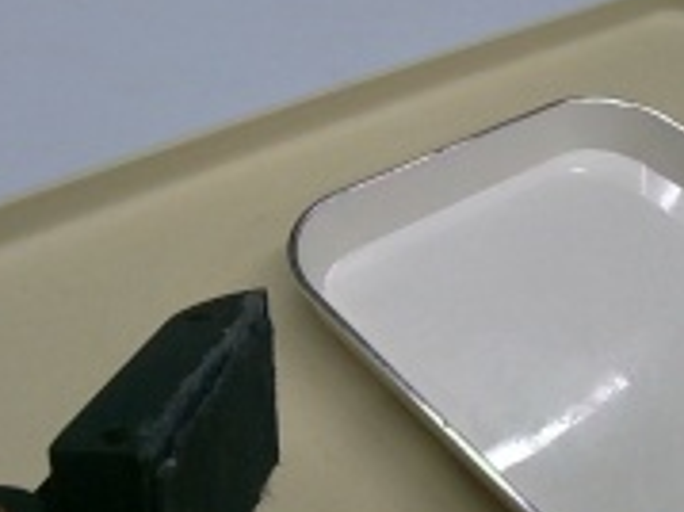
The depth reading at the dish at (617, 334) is 23.2 cm.
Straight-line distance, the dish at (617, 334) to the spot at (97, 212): 16.0 cm.
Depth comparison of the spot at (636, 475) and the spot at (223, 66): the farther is the spot at (223, 66).
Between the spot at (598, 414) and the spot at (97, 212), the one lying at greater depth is the spot at (97, 212).
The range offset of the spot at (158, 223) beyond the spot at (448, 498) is 7.2 cm.
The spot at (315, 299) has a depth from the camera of 21.6 cm.
